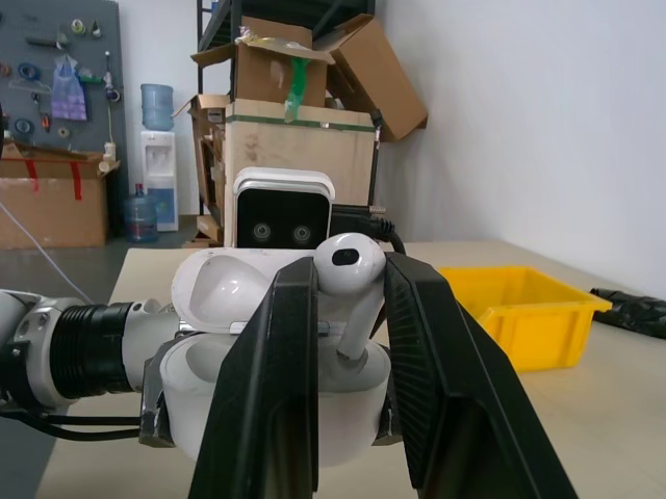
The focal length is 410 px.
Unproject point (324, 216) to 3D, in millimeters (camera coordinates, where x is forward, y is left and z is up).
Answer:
(195, 1, 15)

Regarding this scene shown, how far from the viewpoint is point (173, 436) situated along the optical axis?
10.5 centimetres

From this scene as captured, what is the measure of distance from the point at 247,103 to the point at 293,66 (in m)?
0.160

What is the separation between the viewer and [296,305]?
0.071 meters

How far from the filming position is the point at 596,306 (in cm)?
43.7

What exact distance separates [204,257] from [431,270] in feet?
0.225

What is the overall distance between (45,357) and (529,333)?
41.8 centimetres

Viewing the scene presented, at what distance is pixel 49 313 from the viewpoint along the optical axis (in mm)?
244

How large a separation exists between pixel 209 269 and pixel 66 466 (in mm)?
243

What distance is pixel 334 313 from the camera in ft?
0.324

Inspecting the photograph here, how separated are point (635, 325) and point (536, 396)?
28.5 centimetres

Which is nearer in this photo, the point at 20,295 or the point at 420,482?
the point at 420,482

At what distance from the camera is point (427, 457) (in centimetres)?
6.4

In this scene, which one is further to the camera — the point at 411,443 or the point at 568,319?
the point at 568,319

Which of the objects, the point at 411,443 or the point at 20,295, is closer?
the point at 411,443

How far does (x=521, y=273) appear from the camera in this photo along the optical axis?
0.558 metres

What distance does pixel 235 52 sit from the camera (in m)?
1.055

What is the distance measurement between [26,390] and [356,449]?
0.224 m

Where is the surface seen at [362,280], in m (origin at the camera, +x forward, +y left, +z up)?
(0.092, -0.008, -0.007)

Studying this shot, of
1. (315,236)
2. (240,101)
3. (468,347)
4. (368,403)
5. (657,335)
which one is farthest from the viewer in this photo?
(240,101)

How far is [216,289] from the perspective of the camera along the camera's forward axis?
119mm

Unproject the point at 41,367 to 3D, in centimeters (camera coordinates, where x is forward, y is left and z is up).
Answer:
(23.0, 16.0, -6.8)

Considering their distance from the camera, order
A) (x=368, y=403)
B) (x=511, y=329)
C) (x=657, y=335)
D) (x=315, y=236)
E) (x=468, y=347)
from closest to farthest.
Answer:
(x=468, y=347), (x=368, y=403), (x=315, y=236), (x=511, y=329), (x=657, y=335)
